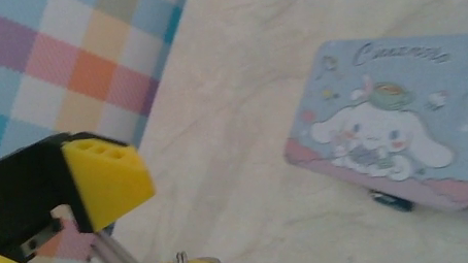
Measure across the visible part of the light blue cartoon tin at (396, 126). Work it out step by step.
Real span ≈ 13.3 cm
Edge pixels: (396, 38), (396, 196)
Apparent span = 196 - 38 = 158 px
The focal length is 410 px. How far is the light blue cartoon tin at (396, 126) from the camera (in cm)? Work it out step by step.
Distance from the camera = focal length * real span / apparent span = 410 * 13.3 / 158 = 34.5 cm
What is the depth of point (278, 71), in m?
0.560
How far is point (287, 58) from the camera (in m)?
0.554
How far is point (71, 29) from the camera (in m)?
0.817
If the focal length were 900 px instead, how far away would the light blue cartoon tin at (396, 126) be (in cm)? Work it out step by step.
Distance from the camera = focal length * real span / apparent span = 900 * 13.3 / 158 = 75.8 cm
